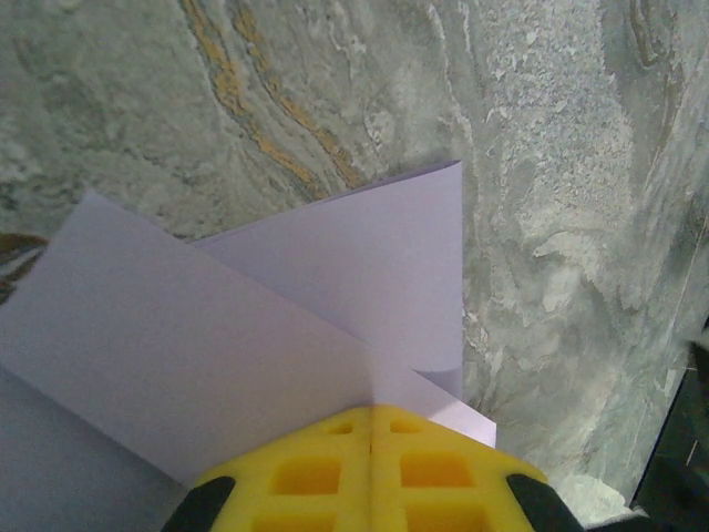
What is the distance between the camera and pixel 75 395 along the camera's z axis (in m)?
0.052

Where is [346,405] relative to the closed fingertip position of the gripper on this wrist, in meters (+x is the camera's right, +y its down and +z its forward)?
(-0.004, -0.008, -0.009)

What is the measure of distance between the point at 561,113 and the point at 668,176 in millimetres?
107

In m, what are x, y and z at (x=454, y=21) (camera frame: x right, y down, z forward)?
(0.018, -0.045, 0.080)

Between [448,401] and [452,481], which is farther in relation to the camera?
[448,401]

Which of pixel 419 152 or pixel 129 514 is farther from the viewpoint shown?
pixel 419 152

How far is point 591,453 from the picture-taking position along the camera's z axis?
0.219m

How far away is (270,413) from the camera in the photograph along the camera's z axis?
0.072 m

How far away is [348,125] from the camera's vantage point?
0.232ft

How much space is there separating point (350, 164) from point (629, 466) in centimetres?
32.5

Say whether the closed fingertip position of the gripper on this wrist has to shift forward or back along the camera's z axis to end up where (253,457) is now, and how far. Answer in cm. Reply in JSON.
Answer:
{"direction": "back", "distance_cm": 2.4}

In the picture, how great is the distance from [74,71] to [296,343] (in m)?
0.047

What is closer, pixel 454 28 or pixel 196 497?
pixel 196 497

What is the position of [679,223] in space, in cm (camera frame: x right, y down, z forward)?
(15.9, -2.2, 21.4)

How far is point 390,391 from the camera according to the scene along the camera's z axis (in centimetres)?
9.2

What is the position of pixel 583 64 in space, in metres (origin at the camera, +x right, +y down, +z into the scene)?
(0.059, -0.053, 0.114)

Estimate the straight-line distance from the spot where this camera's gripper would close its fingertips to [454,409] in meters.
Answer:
0.031

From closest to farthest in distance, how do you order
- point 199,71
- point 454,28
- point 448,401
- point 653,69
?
point 199,71 → point 454,28 → point 448,401 → point 653,69

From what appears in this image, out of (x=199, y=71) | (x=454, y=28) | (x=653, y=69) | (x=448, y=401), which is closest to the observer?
(x=199, y=71)

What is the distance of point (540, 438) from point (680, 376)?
0.235 metres

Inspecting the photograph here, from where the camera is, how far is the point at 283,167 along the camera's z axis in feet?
0.213

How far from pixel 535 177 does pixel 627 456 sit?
255 mm

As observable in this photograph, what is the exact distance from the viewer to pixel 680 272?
9.51 inches

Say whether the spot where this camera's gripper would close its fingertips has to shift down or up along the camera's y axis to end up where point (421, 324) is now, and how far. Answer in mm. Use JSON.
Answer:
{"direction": "up", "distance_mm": 23}

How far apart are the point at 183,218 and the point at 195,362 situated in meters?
0.020

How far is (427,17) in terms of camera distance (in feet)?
0.247

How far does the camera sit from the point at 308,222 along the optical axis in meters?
0.069
